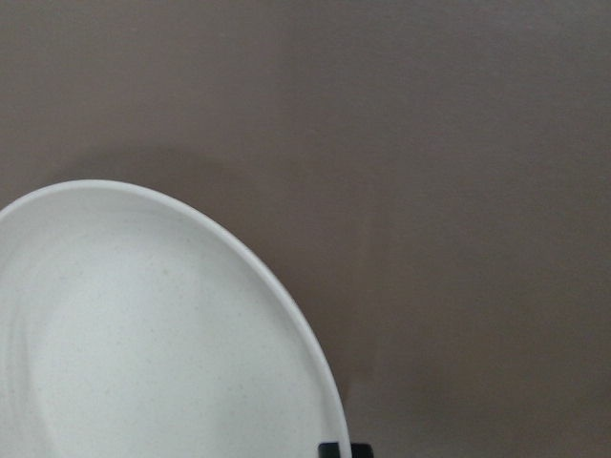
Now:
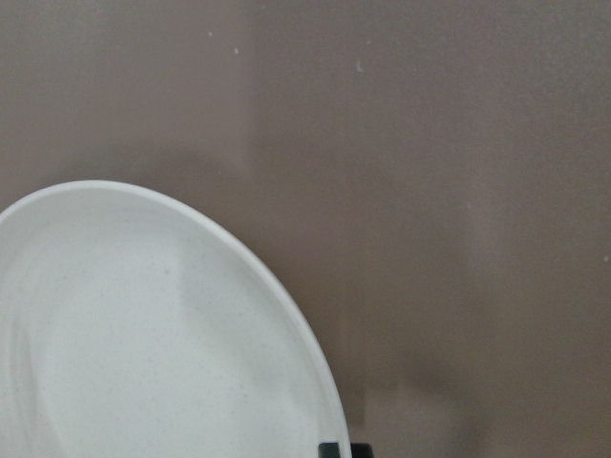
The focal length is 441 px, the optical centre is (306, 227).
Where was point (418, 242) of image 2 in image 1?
[46, 18]
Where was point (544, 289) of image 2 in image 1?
[119, 52]
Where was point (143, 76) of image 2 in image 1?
out of view
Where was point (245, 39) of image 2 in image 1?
out of view
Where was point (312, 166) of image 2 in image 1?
out of view
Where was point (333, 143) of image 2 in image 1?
out of view
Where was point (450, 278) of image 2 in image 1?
[64, 46]
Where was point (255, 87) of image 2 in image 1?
out of view
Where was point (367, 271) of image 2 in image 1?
[15, 43]
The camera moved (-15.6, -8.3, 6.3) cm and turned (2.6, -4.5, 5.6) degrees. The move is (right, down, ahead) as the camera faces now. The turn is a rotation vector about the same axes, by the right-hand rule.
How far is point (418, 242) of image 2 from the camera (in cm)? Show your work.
Same point in image 1: (46, 18)
Lens distortion: small
With the camera's turn undone = (46, 18) rotated by (-2.6, 4.5, -5.6) degrees = (78, 73)
Disparity in x = 78 - 418 = -340 px
Pixels from centre = 78 - 306 = -228 px
Depth = (focal length · move right - pixels from centre · move ahead) / disparity = (441 · (-15.6) - (-228) · 6.3) / (-340) = (-6879.6 - (-1436.4)) / (-340) = -5443.2 / (-340) = 16.0 cm
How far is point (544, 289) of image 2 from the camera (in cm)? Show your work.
Same point in image 1: (119, 52)
Lens distortion: small
With the camera's turn undone = (119, 52) rotated by (-2.6, 4.5, -5.6) degrees = (147, 96)
Disparity in x = 147 - 544 = -397 px
Pixels from centre = 147 - 306 = -159 px
Depth = (focal length · move right - pixels from centre · move ahead) / disparity = (441 · (-15.6) - (-159) · 6.3) / (-397) = (-6879.6 - (-1001.7)) / (-397) = -5877.9 / (-397) = 14.8 cm
